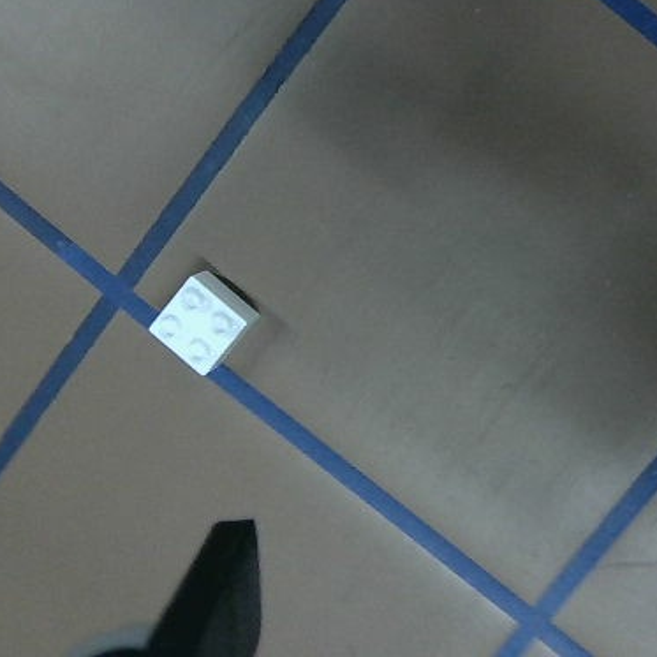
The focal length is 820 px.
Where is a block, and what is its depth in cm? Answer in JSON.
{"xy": [206, 317], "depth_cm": 35.2}
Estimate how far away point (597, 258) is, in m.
0.354
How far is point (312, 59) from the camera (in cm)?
35.7
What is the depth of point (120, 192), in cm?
36.9
